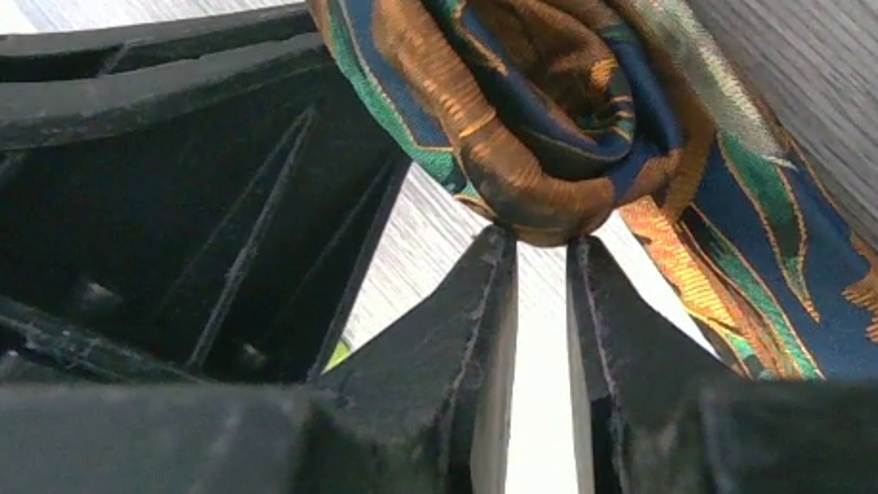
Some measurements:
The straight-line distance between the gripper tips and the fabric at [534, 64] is 3.7 centimeters.
